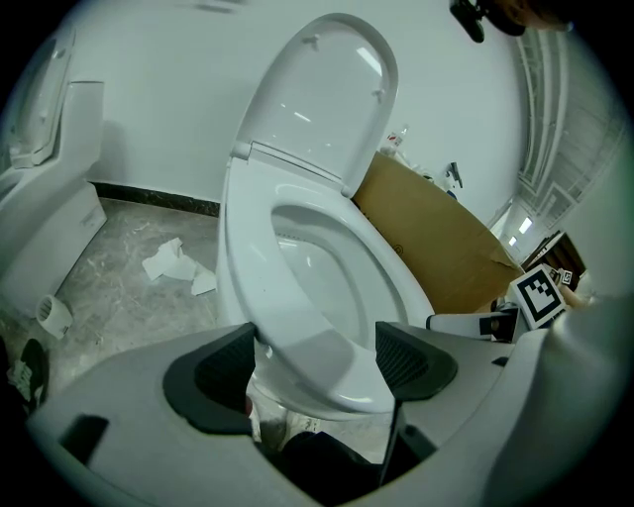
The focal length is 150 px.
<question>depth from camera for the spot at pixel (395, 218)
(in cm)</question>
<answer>38 cm</answer>
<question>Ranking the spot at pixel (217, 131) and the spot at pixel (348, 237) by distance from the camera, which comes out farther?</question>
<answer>The spot at pixel (217, 131)</answer>
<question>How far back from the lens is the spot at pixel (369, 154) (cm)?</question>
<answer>42 cm</answer>
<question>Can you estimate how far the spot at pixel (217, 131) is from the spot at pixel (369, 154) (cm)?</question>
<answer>60 cm</answer>
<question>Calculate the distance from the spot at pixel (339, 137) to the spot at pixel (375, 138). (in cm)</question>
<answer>12 cm</answer>
